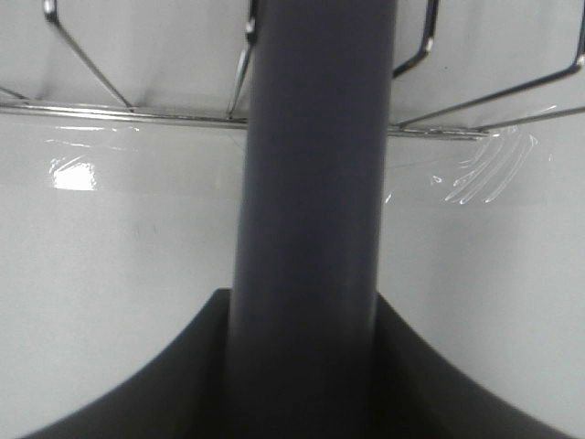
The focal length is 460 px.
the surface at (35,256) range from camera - 17.8 centimetres
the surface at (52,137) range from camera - 17.4 centimetres
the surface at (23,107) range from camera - 17.1 centimetres
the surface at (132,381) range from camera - 7.5 centimetres
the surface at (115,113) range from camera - 17.7 centimetres
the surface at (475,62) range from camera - 19.6 centimetres
